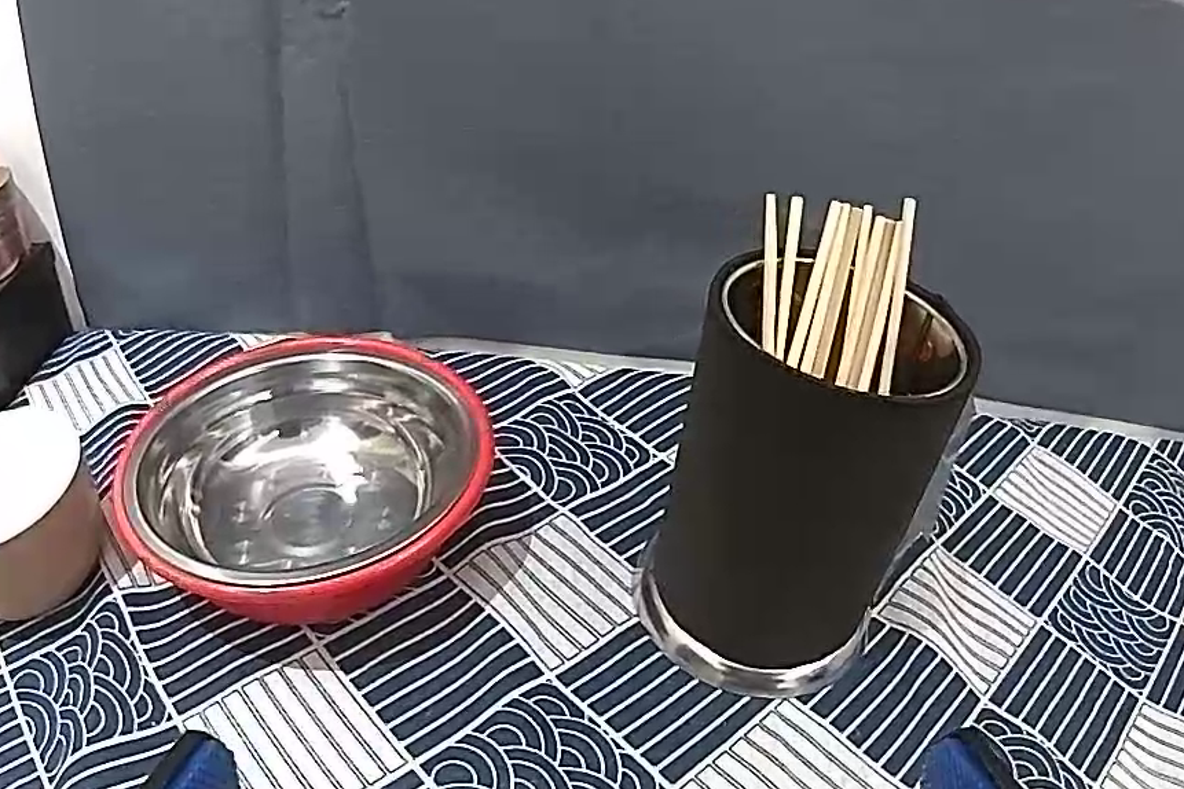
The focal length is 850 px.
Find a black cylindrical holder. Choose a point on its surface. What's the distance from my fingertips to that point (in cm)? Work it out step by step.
Where the fingertips would meet: pixel (573, 720), depth ≈ 13.1 cm
Black cylindrical holder: pixel (796, 488), depth ≈ 30.1 cm
Ahead = object depth − fingertip depth = 30.1 − 13.1 = 17.0 cm
Right of the fingertips ≈ 8.1 cm
Down from the fingertips ≈ -3.9 cm
Distance = √(ahead² + right² + down²) = √(17.0² + 8.1² + (-3.9)²) = 19.2 cm
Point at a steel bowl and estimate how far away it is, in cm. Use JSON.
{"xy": [292, 481], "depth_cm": 42.3}
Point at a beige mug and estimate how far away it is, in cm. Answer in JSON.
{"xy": [2, 506], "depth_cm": 32.5}
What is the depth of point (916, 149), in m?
0.426
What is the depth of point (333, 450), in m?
0.430
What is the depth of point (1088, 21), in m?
0.352
